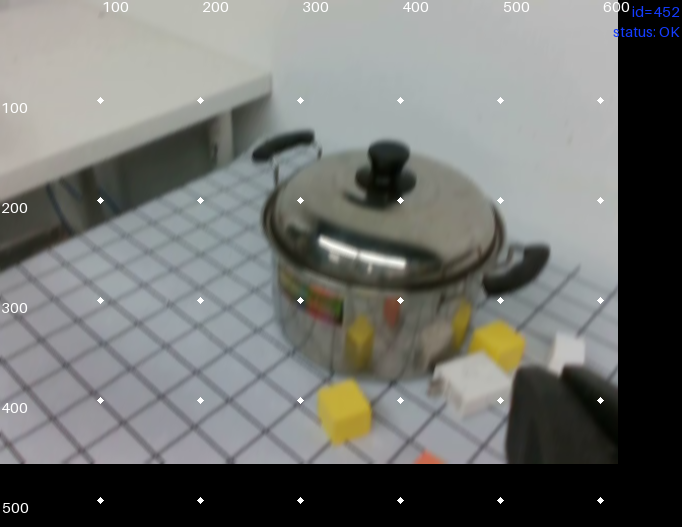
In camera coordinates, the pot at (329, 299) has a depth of 0.504 m.
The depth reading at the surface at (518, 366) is 0.581 m.
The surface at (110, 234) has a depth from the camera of 0.713 m.
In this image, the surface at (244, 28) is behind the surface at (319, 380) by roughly 0.397 m.
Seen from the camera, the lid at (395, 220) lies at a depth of 0.501 m.
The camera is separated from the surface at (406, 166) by 0.568 m.
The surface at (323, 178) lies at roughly 0.547 m from the camera.
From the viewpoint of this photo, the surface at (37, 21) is 1.128 m away.
